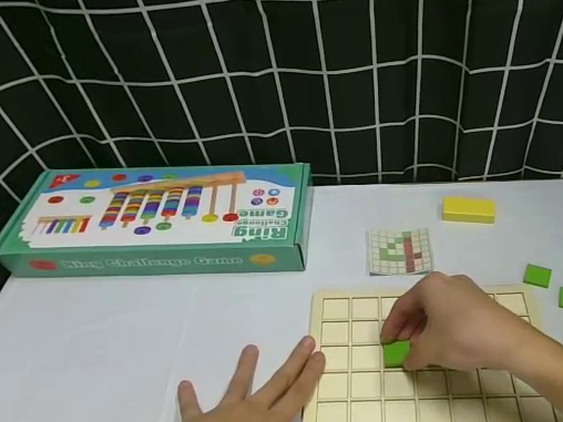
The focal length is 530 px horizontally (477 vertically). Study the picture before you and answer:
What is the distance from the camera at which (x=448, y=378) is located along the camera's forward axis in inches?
17.49

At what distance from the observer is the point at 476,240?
55.6cm

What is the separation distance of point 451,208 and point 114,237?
36.4cm

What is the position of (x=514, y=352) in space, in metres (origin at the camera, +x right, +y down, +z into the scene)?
(0.158, 0.108, 0.337)

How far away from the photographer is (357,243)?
0.582m

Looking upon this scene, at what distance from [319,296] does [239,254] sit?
0.095 metres

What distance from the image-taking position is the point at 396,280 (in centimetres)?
53.6

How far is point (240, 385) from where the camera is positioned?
467 millimetres

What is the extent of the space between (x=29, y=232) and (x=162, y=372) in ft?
0.754

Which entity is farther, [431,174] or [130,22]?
[431,174]

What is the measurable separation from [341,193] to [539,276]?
0.863ft

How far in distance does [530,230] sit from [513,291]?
97 mm

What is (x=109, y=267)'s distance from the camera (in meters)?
0.588

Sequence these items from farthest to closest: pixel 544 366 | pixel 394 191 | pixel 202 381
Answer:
pixel 394 191
pixel 202 381
pixel 544 366

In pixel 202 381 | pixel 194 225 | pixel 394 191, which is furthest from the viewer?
pixel 394 191

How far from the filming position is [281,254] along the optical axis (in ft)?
1.801

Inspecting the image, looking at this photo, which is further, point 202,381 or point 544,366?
point 202,381

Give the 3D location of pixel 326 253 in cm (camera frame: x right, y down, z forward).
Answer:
(5.0, 5.3, 58.0)

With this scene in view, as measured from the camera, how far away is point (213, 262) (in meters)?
0.569

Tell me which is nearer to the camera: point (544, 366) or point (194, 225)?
point (544, 366)

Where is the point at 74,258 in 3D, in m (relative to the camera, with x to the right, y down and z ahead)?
(-0.208, 0.055, 0.590)

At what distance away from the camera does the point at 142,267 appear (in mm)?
584

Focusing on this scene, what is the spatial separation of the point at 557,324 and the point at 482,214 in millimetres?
167
